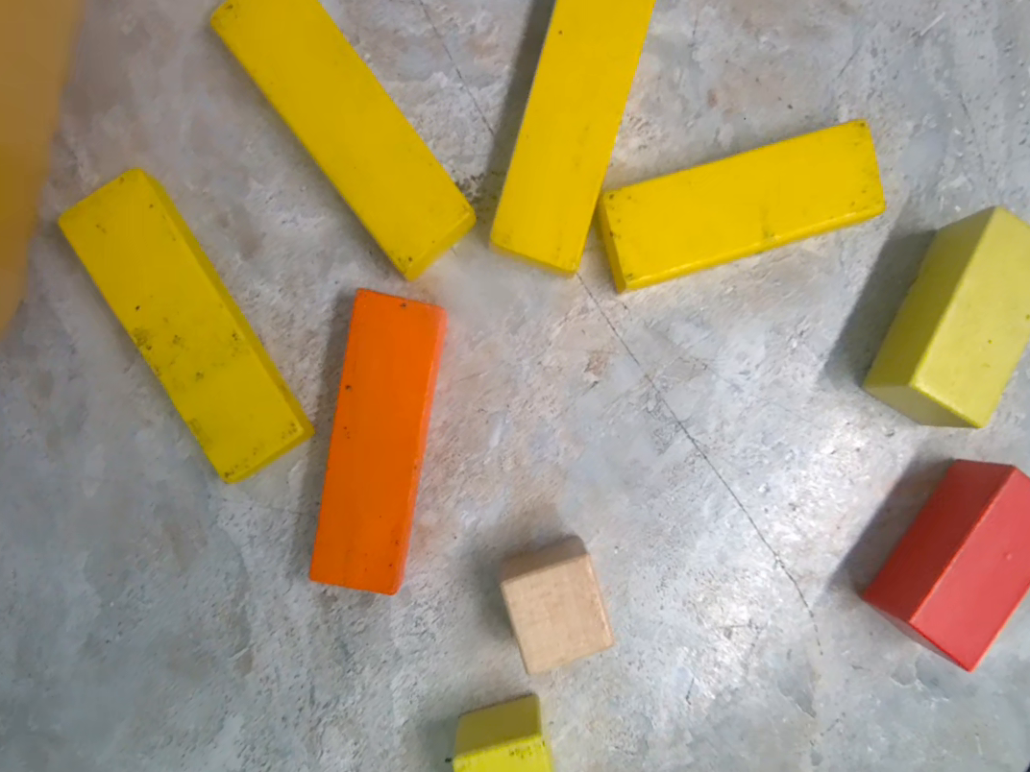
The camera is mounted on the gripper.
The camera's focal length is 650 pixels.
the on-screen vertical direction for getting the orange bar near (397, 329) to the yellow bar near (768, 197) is up
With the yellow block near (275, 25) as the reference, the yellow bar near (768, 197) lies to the right in the picture.
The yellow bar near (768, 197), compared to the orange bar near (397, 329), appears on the right side in the image.
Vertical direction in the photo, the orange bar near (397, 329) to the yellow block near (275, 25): up.
